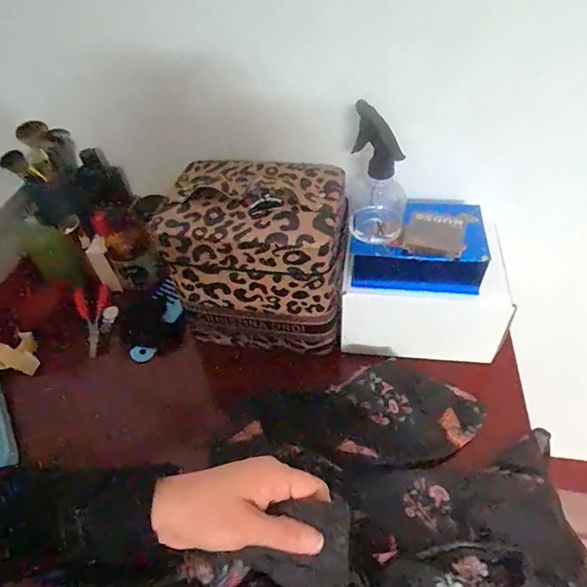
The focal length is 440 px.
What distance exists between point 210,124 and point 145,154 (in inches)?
5.92

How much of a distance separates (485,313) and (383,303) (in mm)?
138

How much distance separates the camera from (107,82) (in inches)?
24.61

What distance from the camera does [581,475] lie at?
3.836 ft

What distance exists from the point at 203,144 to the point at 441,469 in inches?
25.74

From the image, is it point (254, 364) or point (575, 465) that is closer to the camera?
point (254, 364)

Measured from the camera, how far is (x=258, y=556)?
32.4 centimetres

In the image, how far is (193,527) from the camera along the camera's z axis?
29.0 centimetres

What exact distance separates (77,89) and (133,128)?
127 mm

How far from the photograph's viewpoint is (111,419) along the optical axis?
762 mm

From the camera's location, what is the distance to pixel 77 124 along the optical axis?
2.424 feet

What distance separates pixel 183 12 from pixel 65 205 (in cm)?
42.7

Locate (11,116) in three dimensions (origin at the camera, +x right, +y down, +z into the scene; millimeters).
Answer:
(-444, -277, 699)

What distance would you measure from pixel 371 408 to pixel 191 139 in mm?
551

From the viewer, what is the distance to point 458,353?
66.0 cm

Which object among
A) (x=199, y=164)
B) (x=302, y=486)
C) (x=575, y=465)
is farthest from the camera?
(x=575, y=465)

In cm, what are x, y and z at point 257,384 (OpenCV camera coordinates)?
(-5.9, 15.0, 73.6)

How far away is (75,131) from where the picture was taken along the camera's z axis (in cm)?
75.5

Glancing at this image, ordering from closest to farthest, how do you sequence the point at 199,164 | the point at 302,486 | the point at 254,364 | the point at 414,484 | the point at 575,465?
the point at 302,486 → the point at 414,484 → the point at 199,164 → the point at 254,364 → the point at 575,465

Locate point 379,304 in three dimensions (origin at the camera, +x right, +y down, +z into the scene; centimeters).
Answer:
(12.2, 1.5, 63.1)

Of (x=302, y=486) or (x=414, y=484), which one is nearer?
(x=302, y=486)

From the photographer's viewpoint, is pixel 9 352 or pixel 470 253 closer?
pixel 470 253

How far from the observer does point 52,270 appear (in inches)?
29.99
